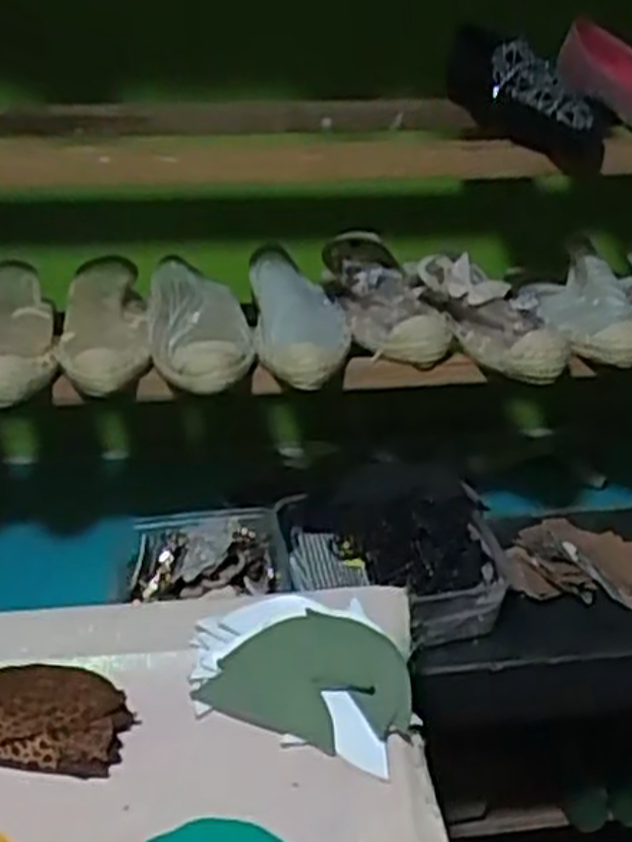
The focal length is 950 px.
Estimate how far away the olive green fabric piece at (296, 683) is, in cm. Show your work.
Edges: (220, 660), (406, 730)
True size ≈ 13.8 cm
Size in the image = √((406 − 220)² + (730 − 660)²) = 199 px
Depth = focal length × true size / size in the image = 950 × 13.8 / 199 = 65.9 cm
